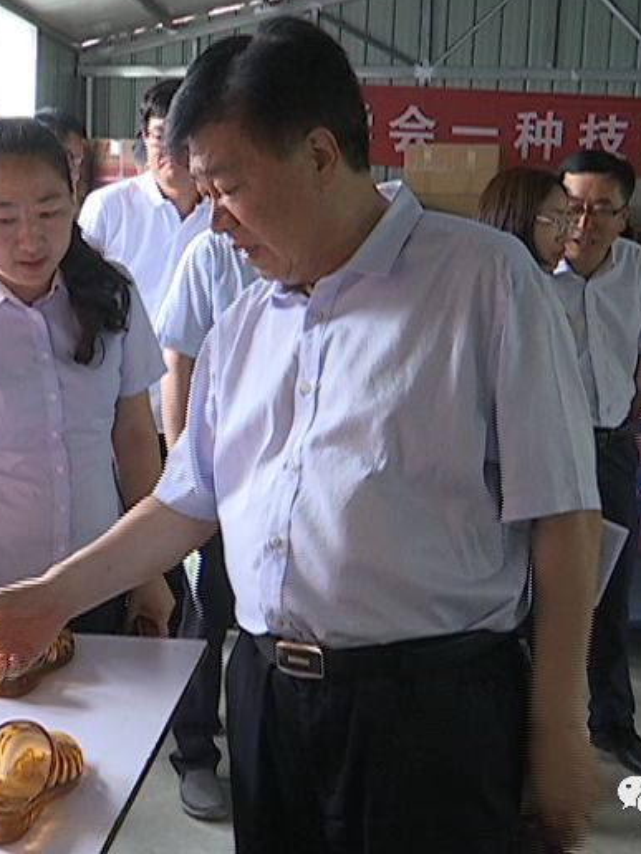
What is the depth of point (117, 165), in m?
7.184
